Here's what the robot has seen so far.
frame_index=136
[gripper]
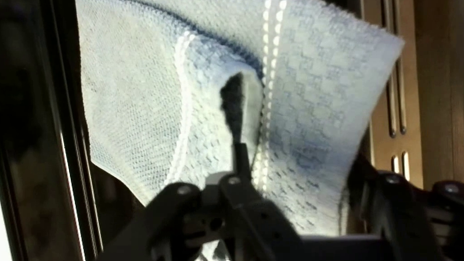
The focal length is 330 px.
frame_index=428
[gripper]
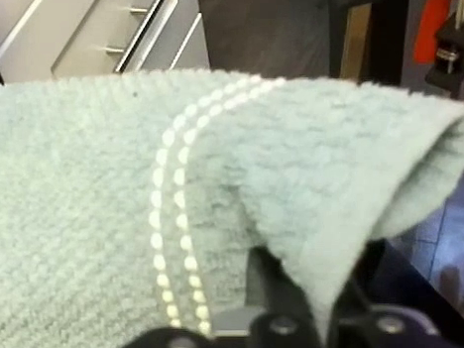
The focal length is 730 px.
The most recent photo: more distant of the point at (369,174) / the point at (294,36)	The point at (294,36)
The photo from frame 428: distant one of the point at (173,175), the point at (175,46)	The point at (175,46)
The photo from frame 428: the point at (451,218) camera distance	126.7 centimeters
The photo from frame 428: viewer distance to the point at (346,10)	60.5 centimeters
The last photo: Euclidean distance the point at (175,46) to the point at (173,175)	87.8 centimeters
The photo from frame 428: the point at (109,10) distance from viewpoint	83.4 centimeters
